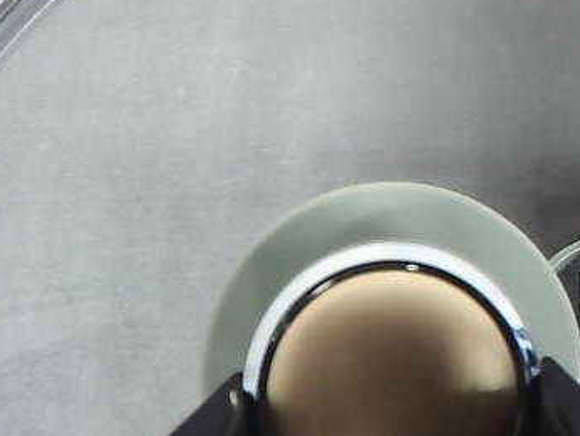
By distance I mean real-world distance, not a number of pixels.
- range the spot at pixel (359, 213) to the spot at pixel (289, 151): 0.338 m
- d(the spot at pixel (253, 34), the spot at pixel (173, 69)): 0.056 m
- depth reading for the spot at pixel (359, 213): 0.130 m
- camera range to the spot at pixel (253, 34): 0.487 m
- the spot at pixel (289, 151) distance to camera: 0.465 m
